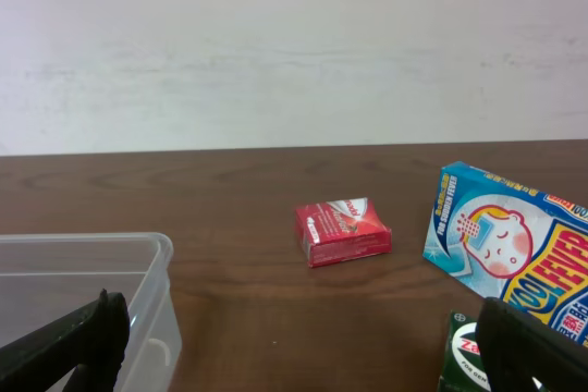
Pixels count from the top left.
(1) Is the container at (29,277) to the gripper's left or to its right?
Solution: left
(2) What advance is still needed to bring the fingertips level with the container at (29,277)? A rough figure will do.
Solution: 6 in
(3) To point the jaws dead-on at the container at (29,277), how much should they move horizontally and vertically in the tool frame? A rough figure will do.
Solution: 8 in to the left, 4 in down
